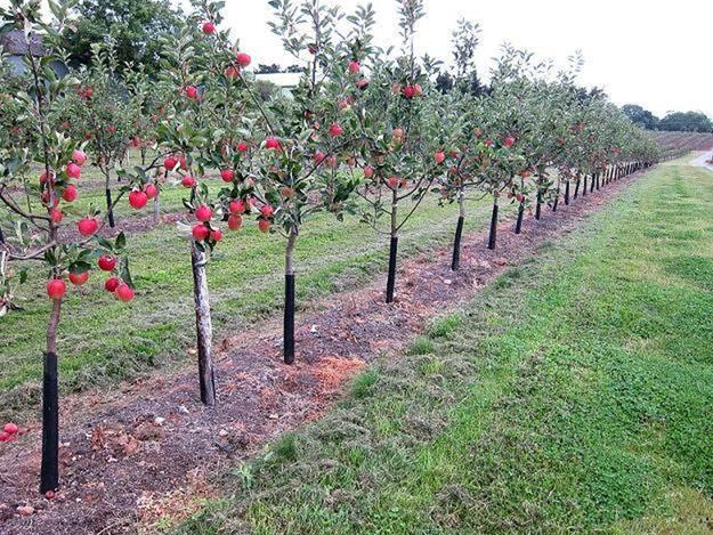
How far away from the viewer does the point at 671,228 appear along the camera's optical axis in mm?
15936

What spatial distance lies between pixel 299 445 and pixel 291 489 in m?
0.58

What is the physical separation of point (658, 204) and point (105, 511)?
932 inches

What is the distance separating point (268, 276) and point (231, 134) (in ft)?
16.5

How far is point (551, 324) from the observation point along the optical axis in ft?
24.9

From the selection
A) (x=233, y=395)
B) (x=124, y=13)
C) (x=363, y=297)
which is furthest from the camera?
(x=124, y=13)

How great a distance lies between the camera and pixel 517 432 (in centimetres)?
485

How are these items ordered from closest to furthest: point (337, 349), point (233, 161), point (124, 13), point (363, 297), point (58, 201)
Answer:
point (58, 201) → point (233, 161) → point (337, 349) → point (363, 297) → point (124, 13)

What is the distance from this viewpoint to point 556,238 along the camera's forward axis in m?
14.3

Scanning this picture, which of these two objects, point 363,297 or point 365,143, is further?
point 363,297

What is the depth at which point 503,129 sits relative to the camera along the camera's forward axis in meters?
10.9

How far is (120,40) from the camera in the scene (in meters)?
33.9

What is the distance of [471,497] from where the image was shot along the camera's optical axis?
4042 millimetres

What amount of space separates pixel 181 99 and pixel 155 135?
4.14ft

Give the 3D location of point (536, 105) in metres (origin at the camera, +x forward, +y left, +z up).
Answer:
(13.43, -4.49, 4.04)

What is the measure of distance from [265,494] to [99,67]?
1095 centimetres

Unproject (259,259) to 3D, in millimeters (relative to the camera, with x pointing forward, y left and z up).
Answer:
(10935, 1967, 162)

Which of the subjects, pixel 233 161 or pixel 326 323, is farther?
pixel 326 323

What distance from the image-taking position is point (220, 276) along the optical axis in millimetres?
9748

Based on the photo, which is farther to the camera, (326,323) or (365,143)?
(326,323)

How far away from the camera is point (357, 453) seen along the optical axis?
14.7ft

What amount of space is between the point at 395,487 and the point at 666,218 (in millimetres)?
17612

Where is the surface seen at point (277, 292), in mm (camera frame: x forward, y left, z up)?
(8844, 1291, -412)
